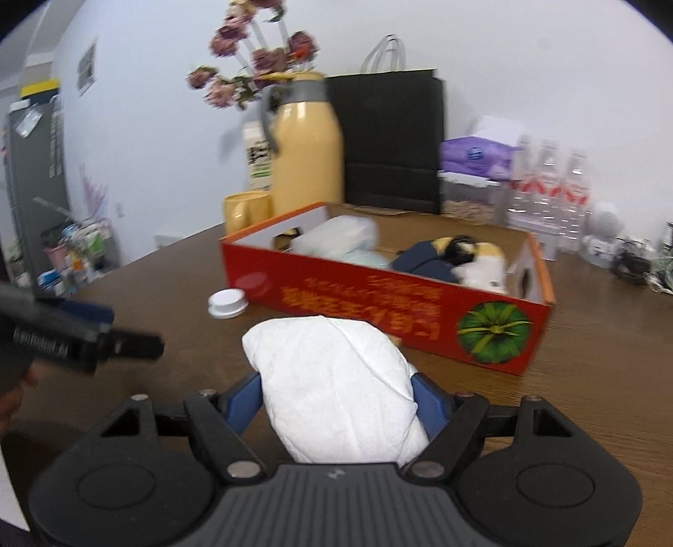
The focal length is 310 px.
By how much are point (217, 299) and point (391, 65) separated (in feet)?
2.08

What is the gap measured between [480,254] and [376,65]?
0.56 m

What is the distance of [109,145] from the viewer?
118.5cm

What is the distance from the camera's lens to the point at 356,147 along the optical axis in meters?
0.59

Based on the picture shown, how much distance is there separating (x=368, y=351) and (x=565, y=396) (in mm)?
198

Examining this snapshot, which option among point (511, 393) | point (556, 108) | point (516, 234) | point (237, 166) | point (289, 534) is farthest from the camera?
point (237, 166)

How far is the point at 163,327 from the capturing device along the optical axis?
306mm

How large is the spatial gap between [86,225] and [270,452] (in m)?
1.96

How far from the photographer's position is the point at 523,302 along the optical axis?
0.20 meters

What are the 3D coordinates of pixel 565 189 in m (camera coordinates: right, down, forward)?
(0.445, -0.224, 0.464)

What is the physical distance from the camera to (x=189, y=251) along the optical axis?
1.719 feet

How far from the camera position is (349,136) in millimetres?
586

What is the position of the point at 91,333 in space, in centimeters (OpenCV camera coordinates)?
(-13.0, 1.6, 12.7)

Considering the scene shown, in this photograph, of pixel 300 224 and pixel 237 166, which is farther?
pixel 237 166

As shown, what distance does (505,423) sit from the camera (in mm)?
83

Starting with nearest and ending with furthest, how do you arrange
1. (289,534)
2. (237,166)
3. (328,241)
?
(289,534), (328,241), (237,166)

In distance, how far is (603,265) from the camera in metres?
0.46

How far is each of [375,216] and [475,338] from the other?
28.9 centimetres

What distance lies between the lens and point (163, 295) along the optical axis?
1.220ft

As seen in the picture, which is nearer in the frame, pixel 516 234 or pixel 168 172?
pixel 516 234

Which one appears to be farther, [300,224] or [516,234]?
[300,224]

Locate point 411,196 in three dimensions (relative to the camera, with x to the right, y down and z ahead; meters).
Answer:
(0.143, -0.208, 0.573)

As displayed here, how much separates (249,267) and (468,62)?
61.7 centimetres
